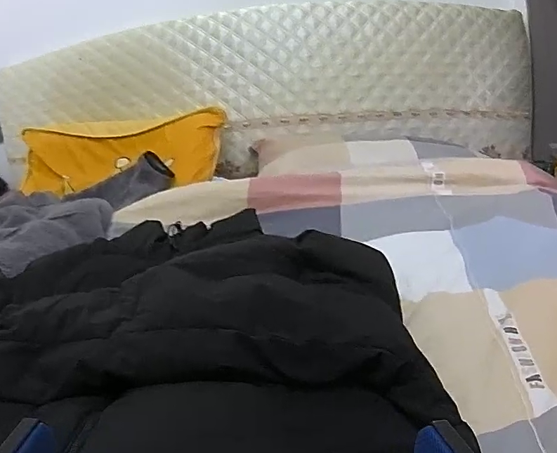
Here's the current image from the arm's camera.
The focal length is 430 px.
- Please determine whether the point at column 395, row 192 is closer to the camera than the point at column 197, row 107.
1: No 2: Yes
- 2: Yes
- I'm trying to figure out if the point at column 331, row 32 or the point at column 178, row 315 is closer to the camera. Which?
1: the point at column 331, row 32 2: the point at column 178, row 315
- 2: the point at column 178, row 315
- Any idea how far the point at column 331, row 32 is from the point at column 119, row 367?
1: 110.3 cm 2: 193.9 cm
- 1: 110.3 cm
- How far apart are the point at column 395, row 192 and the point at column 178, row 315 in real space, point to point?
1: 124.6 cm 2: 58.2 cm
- 2: 58.2 cm
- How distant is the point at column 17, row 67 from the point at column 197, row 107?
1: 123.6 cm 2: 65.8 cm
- 2: 65.8 cm
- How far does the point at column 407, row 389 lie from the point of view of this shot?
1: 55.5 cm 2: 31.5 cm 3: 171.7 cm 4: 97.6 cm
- 2: 31.5 cm
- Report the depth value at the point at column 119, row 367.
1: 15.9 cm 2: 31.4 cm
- 2: 31.4 cm
